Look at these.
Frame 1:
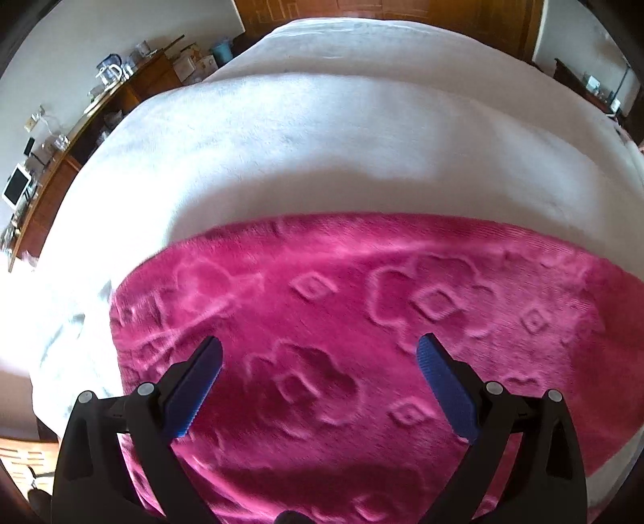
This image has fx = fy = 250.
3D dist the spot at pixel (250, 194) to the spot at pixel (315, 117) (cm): 15.8
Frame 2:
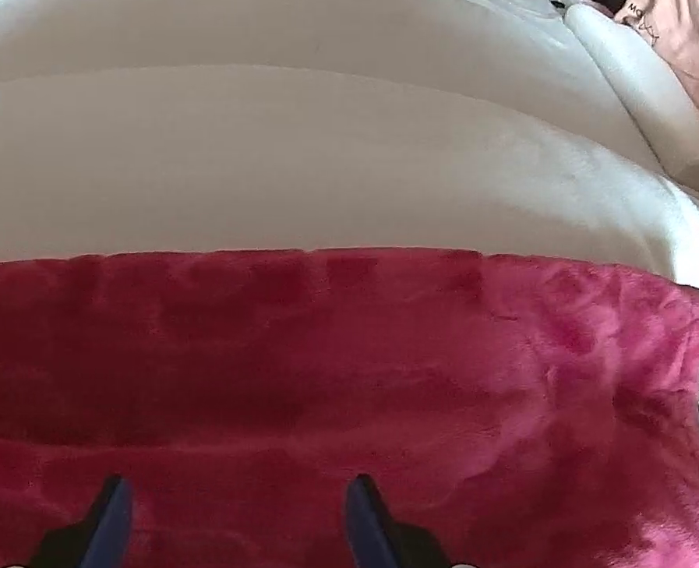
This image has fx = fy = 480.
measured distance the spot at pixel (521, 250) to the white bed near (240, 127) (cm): 16.5
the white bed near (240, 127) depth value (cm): 26.1
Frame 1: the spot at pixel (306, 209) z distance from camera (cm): 27.1
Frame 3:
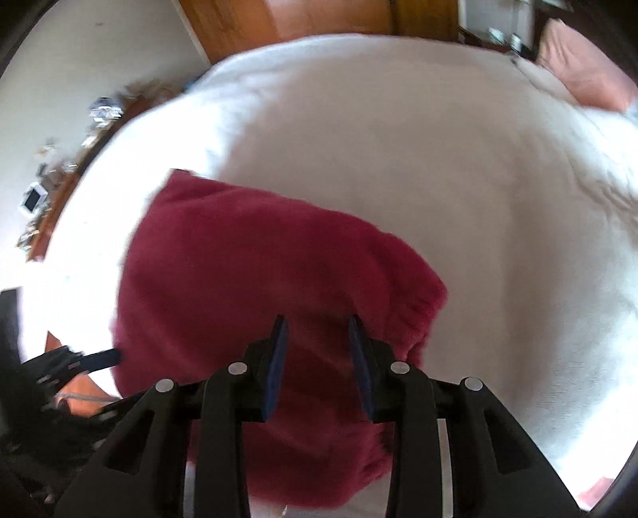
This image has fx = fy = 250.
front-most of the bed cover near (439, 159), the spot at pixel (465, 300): spot at pixel (465, 300)
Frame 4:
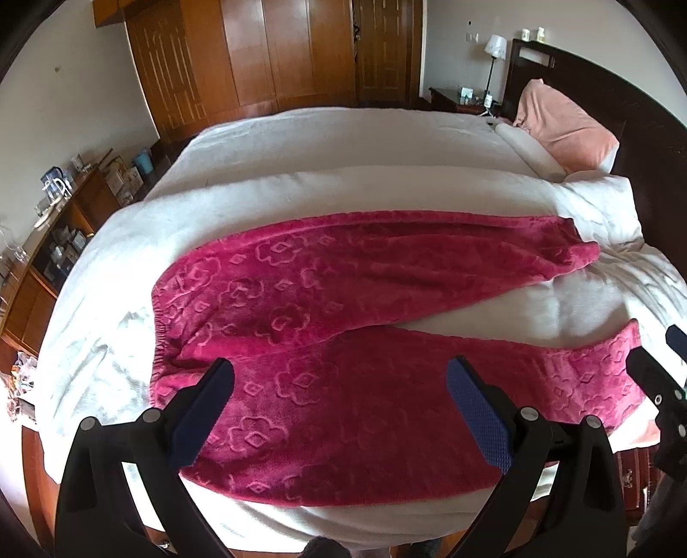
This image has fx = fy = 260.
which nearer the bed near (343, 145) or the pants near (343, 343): pants
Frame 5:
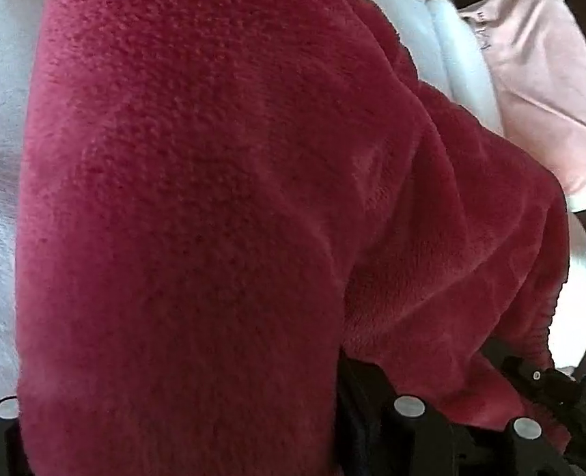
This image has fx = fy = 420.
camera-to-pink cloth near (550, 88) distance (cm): 98.1
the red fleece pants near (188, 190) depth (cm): 7.8
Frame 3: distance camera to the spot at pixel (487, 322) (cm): 17.5
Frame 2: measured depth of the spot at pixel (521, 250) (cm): 25.2
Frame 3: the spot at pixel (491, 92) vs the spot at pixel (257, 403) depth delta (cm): 19.6
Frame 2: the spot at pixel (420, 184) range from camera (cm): 26.0
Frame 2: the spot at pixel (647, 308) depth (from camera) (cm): 24.2
